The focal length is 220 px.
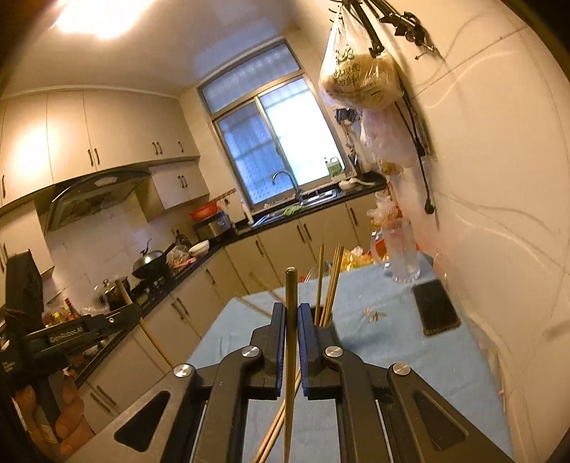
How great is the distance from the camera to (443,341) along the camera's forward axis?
297 millimetres

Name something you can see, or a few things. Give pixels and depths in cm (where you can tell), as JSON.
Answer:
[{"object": "light wooden chopstick", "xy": [290, 338]}, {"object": "black phone", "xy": [435, 310], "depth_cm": 36.3}, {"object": "clear glass jug", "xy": [401, 255]}, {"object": "loose chopsticks", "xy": [276, 431], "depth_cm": 26.9}]

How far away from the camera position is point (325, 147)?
1.963 m

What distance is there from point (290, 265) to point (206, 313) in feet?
2.526

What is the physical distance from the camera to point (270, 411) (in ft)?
1.039

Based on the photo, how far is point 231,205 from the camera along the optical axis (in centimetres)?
226.9

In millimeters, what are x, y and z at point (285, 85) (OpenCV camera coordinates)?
(-31, -1698, 1765)

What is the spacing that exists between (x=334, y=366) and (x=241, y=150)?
8.046ft

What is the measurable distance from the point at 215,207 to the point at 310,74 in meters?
1.682

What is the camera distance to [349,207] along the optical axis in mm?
1497

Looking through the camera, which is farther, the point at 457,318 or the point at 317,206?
the point at 317,206

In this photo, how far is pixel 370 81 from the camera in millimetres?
412

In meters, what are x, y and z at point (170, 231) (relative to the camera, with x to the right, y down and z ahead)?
(-1.180, -0.200, 1.968)

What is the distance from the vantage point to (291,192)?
220.5 centimetres

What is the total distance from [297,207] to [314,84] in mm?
1283

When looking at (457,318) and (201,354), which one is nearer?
(457,318)

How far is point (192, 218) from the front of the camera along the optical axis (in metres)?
2.205

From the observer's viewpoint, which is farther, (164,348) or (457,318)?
(164,348)
